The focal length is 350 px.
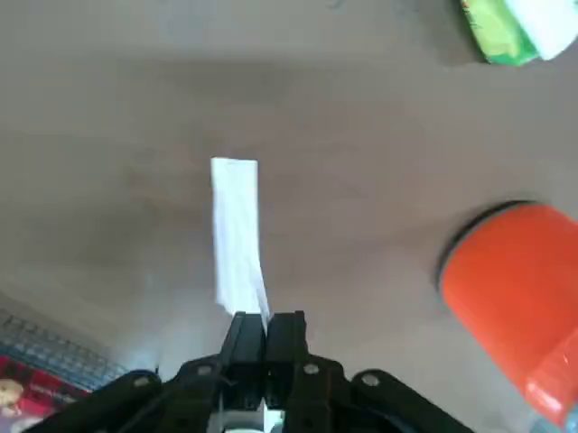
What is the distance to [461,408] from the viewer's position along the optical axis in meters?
0.674

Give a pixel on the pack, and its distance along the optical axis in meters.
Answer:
[514,32], 0.287 meters

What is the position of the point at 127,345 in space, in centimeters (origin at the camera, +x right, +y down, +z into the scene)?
(-20.9, 15.9, 44.2)

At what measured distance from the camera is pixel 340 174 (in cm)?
37.3

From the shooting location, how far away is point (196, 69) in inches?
11.71

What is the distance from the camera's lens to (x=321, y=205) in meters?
0.387

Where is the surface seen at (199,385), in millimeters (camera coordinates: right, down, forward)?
(-25, 44, 93)

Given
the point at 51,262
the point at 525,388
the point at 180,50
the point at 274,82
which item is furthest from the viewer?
the point at 51,262

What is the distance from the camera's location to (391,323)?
1.667 ft

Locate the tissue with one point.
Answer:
[237, 234]

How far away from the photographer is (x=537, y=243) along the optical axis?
1.200ft

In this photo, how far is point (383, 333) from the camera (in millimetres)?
517

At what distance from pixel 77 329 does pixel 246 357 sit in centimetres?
40.2

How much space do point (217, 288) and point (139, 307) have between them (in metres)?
0.095

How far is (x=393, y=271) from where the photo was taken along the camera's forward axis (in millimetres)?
457

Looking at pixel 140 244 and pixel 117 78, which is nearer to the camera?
pixel 117 78

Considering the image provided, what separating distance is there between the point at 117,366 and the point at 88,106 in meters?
0.337

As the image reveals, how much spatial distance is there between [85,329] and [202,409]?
416mm

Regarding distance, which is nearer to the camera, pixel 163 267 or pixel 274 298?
pixel 163 267

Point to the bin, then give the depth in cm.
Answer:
(510,298), 35.6 cm
